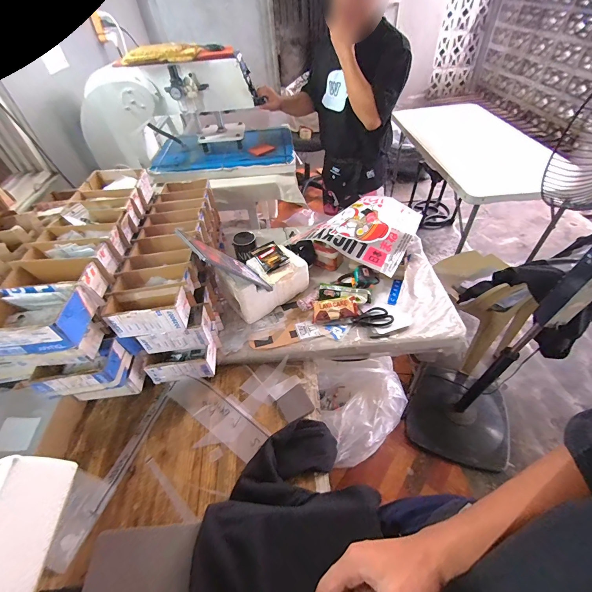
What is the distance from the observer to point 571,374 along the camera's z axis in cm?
150.8

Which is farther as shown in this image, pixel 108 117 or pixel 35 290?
pixel 108 117

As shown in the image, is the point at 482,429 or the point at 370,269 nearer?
the point at 370,269

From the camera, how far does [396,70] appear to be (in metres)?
1.140

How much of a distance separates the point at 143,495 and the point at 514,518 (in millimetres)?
670

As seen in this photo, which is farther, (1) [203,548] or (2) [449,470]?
(2) [449,470]

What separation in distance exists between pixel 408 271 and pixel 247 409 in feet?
2.195

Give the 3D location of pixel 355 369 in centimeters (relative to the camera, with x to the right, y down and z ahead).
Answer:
(22.6, 27.7, 113.1)

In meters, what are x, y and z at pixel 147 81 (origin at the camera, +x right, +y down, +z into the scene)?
(-0.549, -0.792, 1.106)

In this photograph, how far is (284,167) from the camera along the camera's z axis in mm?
1241

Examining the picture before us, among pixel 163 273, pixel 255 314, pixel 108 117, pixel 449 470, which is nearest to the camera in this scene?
pixel 163 273

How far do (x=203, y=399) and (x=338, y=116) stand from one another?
3.978ft

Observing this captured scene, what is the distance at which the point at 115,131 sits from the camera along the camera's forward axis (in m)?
1.159

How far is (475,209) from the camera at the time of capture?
1.460 m

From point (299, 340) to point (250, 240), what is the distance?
410 mm

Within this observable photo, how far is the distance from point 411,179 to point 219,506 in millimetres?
2769

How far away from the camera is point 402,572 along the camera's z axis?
280 millimetres

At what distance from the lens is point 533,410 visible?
1.402 m

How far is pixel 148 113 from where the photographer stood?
1111 millimetres

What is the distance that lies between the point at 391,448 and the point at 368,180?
47.47 inches

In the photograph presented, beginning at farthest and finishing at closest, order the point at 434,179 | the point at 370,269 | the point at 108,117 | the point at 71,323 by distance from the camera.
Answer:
1. the point at 434,179
2. the point at 108,117
3. the point at 370,269
4. the point at 71,323

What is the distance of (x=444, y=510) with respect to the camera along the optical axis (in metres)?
0.500

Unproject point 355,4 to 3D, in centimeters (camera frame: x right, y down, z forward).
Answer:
(20.9, -101.8, 104.7)
